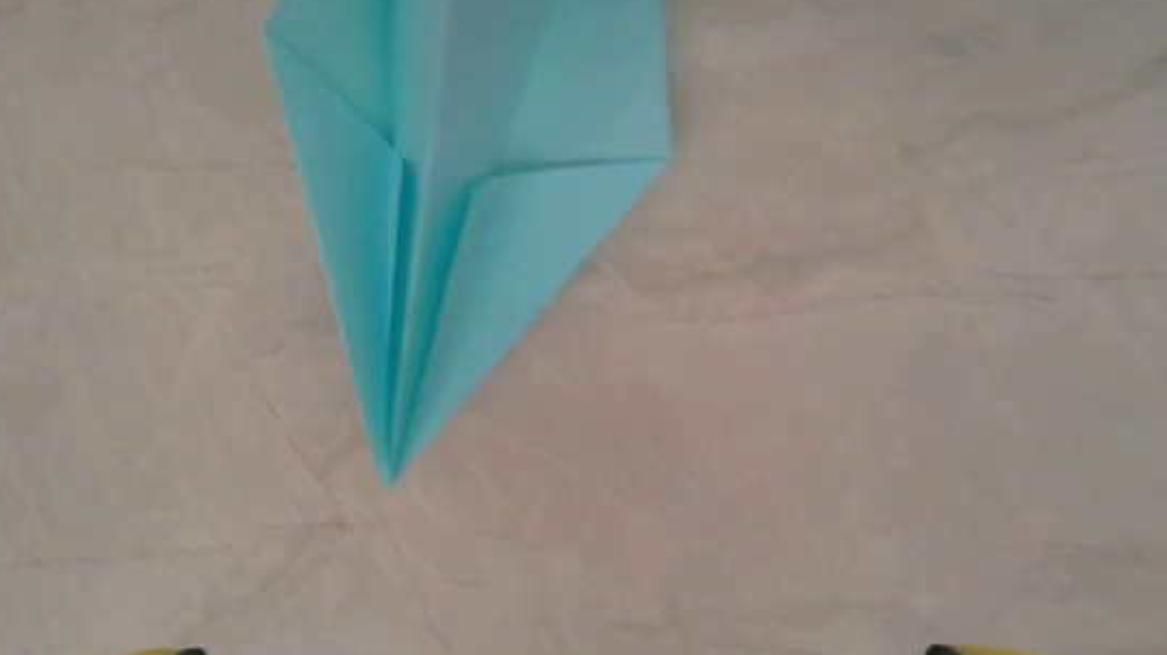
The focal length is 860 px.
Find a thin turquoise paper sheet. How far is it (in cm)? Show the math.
Location: (467, 42)
Endpoints: (300, 166), (668, 153)
Apparent size = √((668 - 300)² + (166 - 153)²) = 368 px
Actual size ≈ 10.9 cm
Distance from the camera = focal length · actual size / apparent size = 860 · 10.9 / 368 = 25.5 cm
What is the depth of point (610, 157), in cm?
25.2
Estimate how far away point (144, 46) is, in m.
0.26
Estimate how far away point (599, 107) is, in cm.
25.3
